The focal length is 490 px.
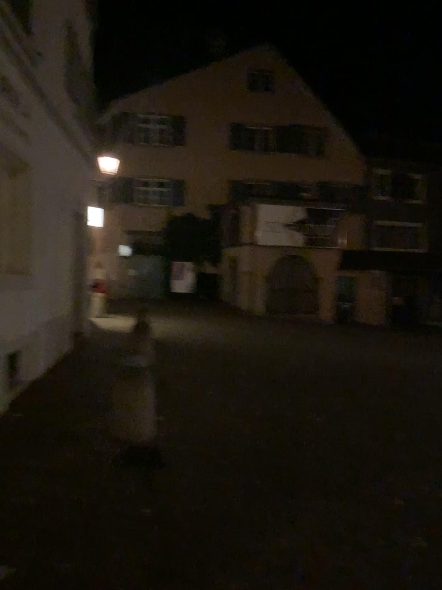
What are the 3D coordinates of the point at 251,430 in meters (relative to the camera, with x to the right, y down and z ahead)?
(0.30, 1.38, 4.75)

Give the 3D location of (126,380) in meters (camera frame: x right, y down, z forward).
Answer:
(-0.84, 0.82, 4.39)

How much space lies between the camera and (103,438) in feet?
14.1

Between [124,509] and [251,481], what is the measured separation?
1025 millimetres

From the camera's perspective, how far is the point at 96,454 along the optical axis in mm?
3945

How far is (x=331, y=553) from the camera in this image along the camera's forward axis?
9.40ft

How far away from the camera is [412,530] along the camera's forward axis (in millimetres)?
3213

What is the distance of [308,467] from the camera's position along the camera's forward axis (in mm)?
4051

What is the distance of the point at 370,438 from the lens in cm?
483

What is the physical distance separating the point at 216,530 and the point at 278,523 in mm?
430

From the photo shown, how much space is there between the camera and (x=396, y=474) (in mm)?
4055

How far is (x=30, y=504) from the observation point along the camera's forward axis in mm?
3066

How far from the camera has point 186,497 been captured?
335 centimetres

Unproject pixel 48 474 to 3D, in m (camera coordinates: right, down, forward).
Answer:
(-1.23, 1.33, 3.51)
